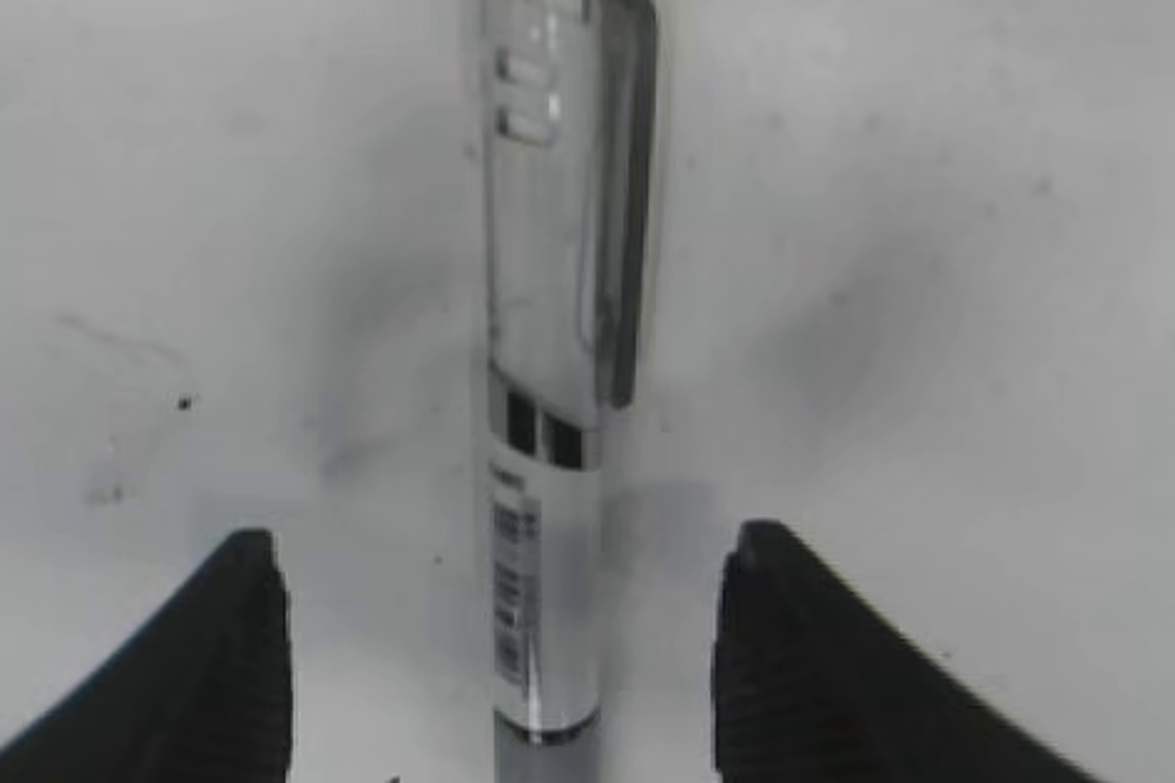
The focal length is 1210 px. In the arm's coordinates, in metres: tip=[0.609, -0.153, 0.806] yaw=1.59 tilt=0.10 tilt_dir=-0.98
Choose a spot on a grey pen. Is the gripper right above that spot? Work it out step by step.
Grey pen: pixel (565, 16)
Spot straight below the gripper: (496, 545)
Offset right in the picture ≈ 0.005 m
Offset up in the picture ≈ 0.052 m
Picture right, in the arm's axes = (cos(yaw), sin(yaw)) = (cos(1.59), sin(1.59)) = (-0.019, 1.000)
Picture up, in the arm's axes = (-sin(yaw), cos(yaw)) = (-1.000, -0.019)
Move = offset right × picture right + offset up × picture up = 0.005 × (-0.019, 1.000) + 0.052 × (-1.000, -0.019) = (-0.052, 0.004) m
Goal = tip + move = (0.609, -0.153) + (-0.052, 0.004) = (0.557, -0.149) m
Length of the move = √((-0.052)² + 0.004²) = 0.052 m
Lined up (within 0.02 m)? 0.052 ≥ 0.02, so no
